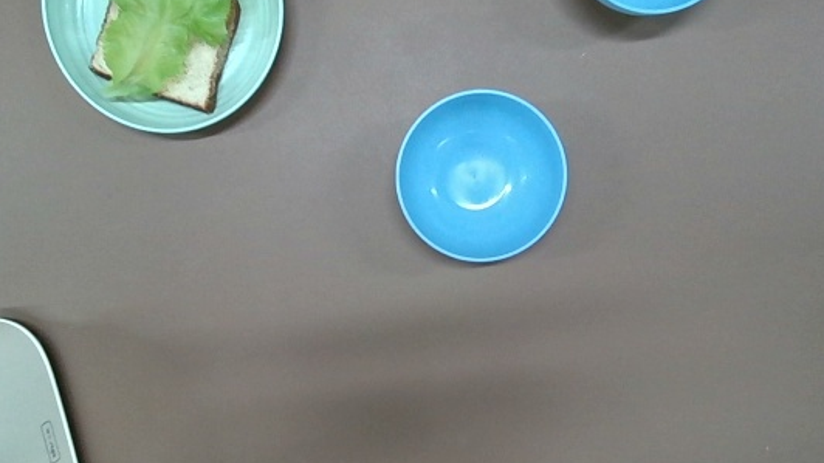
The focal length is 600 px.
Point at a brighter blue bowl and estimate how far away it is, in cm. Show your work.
Location: (480, 163)
Edges: (420, 236), (542, 114)
Size in pixels = sqrt((542 - 420)^2 + (236 - 114)^2) = 173 px
Real size: about 13.6 cm
Distance from the camera = focal length * real size / size in pixels = 600 * 13.6 / 173 = 47.2 cm
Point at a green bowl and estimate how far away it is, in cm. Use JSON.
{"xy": [75, 5], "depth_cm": 50.2}
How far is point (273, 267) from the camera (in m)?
0.538
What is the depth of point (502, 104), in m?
0.473
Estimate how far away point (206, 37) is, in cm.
48.2
